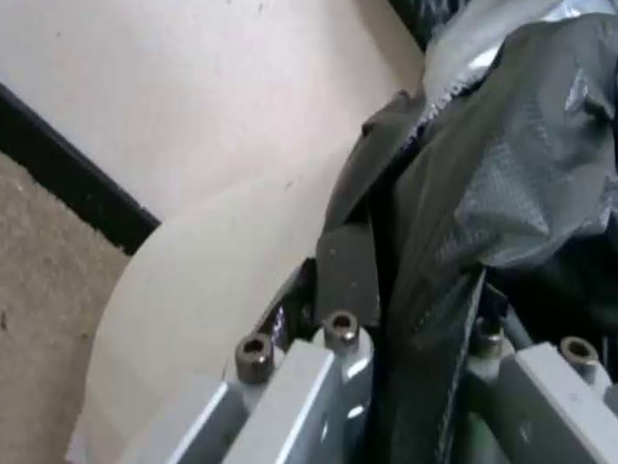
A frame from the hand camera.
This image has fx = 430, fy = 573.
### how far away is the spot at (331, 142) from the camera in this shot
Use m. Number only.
0.490

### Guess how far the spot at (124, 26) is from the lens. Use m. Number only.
0.439

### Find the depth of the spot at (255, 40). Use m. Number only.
0.439

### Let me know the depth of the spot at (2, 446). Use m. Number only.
0.374

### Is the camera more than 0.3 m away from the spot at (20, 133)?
yes

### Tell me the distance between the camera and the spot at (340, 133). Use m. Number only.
0.484

